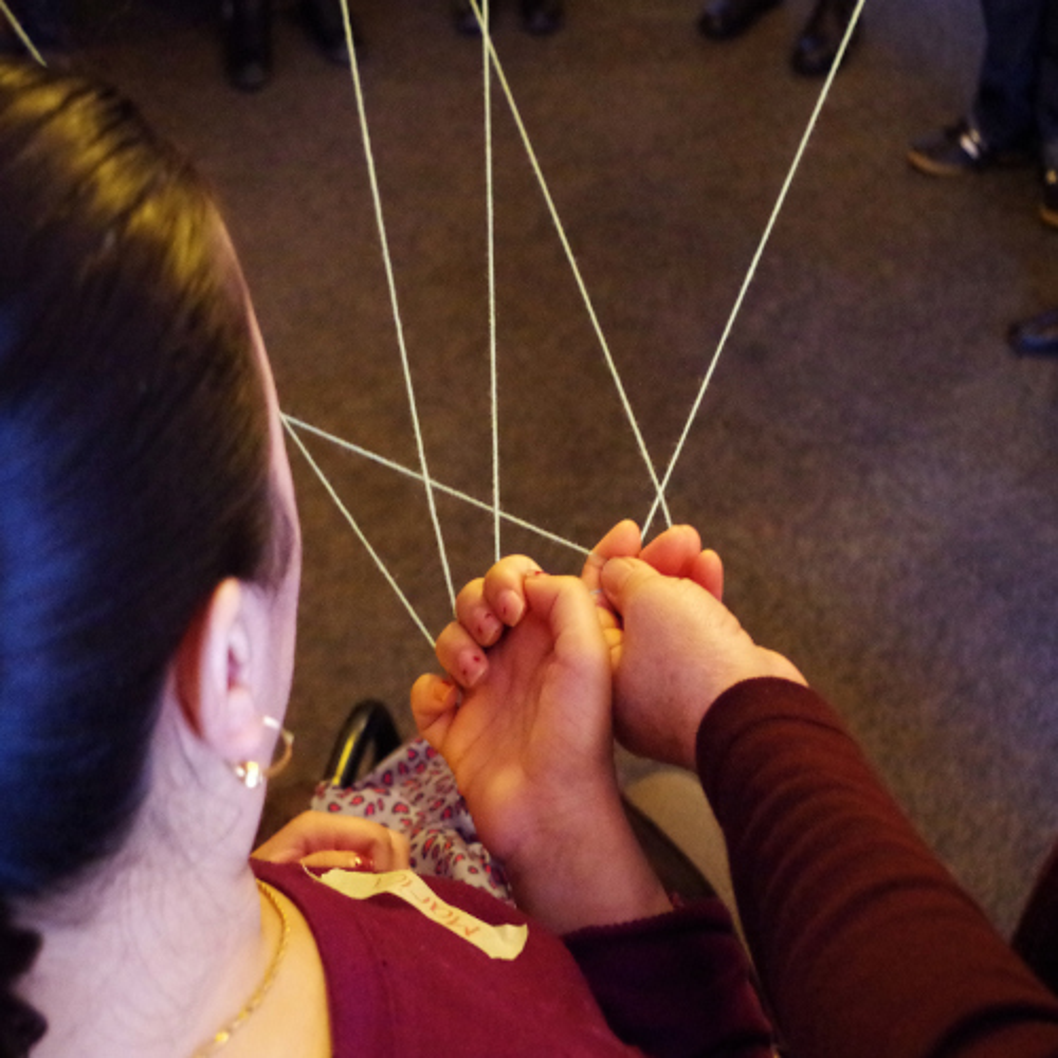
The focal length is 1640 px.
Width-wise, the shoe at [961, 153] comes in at 0.10 m.
